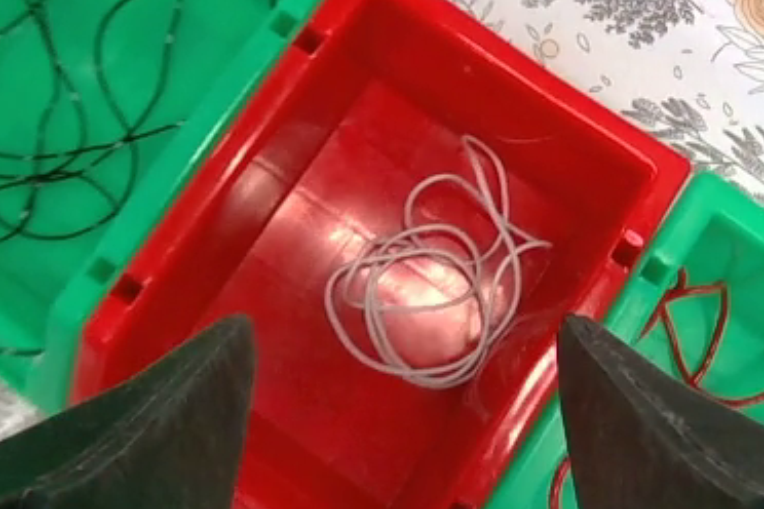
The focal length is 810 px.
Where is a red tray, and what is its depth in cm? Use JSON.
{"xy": [366, 479], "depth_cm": 29.7}
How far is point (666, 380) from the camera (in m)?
0.109
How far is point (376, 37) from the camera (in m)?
0.273
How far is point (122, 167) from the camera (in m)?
0.307
